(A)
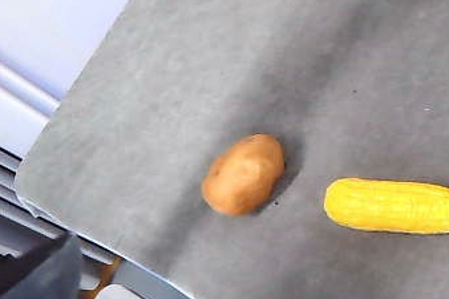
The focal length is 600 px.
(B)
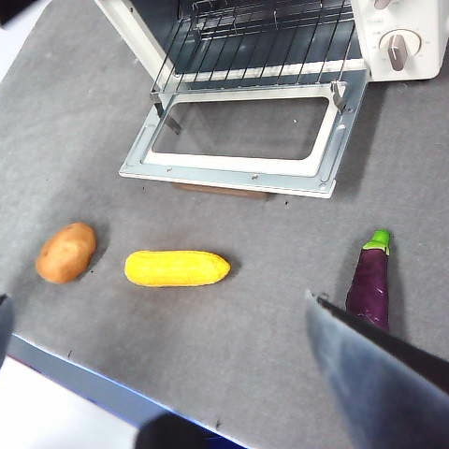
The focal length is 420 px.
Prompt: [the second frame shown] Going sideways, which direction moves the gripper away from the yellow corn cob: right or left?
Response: right

